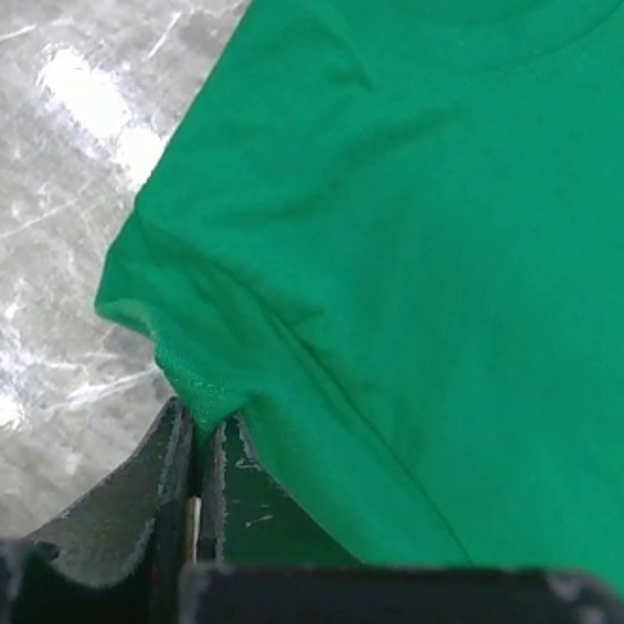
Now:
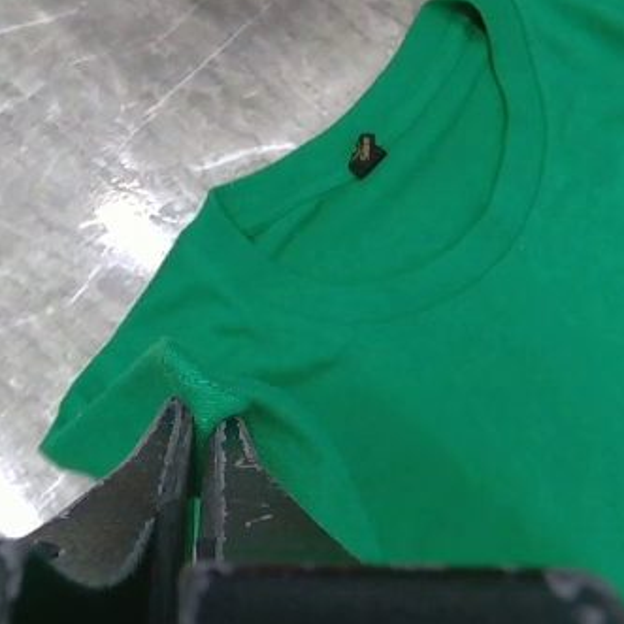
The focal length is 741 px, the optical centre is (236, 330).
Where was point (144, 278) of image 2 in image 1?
[232, 25]
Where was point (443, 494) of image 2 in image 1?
[568, 260]
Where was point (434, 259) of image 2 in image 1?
[554, 1]
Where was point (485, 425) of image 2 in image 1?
[609, 185]
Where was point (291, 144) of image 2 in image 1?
out of view
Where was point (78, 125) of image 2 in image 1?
out of view
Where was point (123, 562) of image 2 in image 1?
on the gripper
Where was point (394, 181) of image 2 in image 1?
out of view
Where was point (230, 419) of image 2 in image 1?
on the gripper
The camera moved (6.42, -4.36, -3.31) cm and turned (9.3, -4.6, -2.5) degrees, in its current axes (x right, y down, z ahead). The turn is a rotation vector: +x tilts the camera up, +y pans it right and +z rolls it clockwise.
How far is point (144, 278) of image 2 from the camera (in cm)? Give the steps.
Same point in image 1: (232, 25)
Lens distortion: small
Corrected for the turn = (232, 25) rotated by (-9.3, 4.6, 2.5) degrees = (301, 159)
Shift in x = 301 − 144 = 157 px
Pixels from centre = 301 − 236 = 65 px
Depth = (focal length × move right − pixels from centre × move ahead) / shift = (741 × 6.42 − 65 × (-3.31)) / 157 = (4757.22 − (-215.15)) / 157 = 4972.37 / 157 = 31.7 cm
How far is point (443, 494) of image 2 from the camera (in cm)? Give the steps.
Same point in image 1: (568, 260)
Lens distortion: small
Corrected for the turn = (568, 260) rotated by (-9.3, 4.6, 2.5) degrees = (642, 397)
Shift in x = 642 − 443 = 199 px
Pixels from centre = 642 − 236 = 406 px
Depth = (focal length × move right − pixels from centre × move ahead) / shift = (741 × 6.42 − 406 × (-3.31)) / 199 = (4757.22 − (-1343.86)) / 199 = 6101.08 / 199 = 30.7 cm
